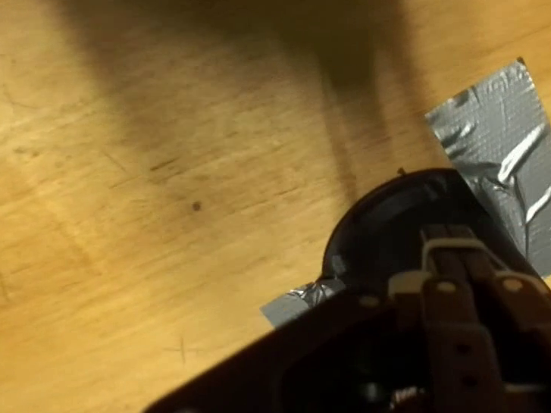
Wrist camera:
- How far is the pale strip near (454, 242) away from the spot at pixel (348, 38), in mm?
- Looks like 102 mm.
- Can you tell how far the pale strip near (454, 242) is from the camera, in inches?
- It's about 5.9 in away.
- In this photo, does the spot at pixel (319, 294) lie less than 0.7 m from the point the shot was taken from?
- Yes
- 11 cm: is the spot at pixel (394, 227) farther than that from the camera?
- Yes
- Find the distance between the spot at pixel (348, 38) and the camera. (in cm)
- About 21.3 cm.
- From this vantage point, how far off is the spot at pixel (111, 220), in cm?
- Looks like 24.8 cm.
